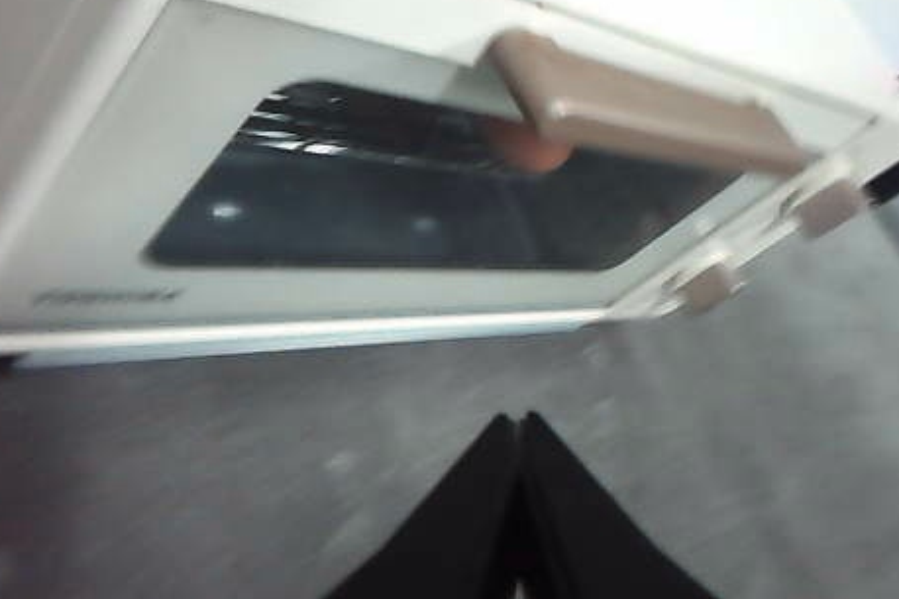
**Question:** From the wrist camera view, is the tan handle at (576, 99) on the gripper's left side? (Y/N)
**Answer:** N.

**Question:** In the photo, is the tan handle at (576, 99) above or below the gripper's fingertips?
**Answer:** In the photo, the tan handle at (576, 99) is above the gripper's fingertips.

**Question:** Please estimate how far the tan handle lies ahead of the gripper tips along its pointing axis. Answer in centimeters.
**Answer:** 11 cm from the fingertips.

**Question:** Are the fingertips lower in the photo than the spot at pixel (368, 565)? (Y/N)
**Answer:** N.

